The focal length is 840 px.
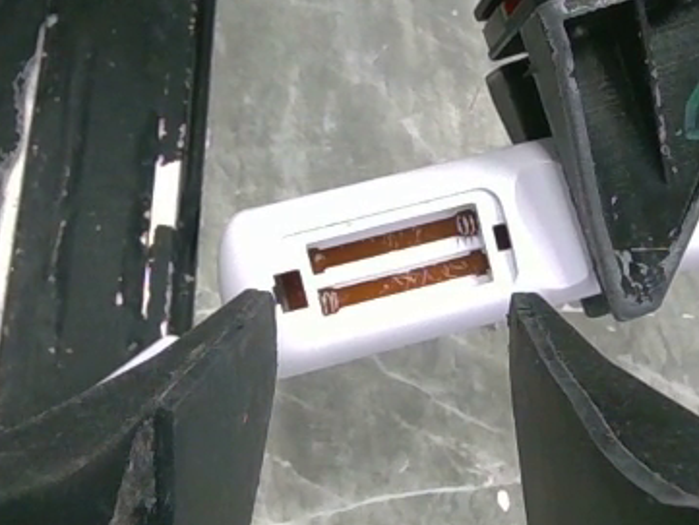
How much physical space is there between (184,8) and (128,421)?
12.64 inches

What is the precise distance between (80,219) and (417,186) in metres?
0.180

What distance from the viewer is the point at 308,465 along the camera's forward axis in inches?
13.69

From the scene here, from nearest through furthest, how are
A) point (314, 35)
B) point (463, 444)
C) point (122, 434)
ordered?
1. point (122, 434)
2. point (463, 444)
3. point (314, 35)

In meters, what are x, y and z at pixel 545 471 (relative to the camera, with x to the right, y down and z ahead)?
(0.024, 0.025, 0.101)

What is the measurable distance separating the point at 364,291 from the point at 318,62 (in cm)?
19.9

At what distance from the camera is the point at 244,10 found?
15.28 inches

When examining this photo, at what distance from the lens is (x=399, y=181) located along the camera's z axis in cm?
22.1

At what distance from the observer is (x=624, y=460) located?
0.074 meters

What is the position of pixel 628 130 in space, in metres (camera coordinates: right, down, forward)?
(0.071, -0.033, 0.206)

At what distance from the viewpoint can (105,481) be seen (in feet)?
0.246

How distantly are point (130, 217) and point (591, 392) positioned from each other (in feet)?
0.936

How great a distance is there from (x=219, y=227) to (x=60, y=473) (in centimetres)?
29.1

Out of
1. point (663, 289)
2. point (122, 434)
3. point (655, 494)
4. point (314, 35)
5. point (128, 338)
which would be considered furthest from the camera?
point (314, 35)

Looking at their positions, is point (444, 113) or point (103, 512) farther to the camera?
point (444, 113)

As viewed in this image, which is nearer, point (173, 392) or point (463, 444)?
point (173, 392)

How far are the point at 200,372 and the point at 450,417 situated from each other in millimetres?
274

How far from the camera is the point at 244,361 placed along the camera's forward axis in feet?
0.405

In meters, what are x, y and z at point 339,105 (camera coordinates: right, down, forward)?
(-0.004, -0.073, 0.388)

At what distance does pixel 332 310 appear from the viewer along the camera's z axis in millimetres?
219

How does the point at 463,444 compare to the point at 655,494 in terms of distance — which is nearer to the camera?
the point at 655,494

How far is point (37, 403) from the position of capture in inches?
12.86

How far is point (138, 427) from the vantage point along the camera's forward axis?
0.089 metres
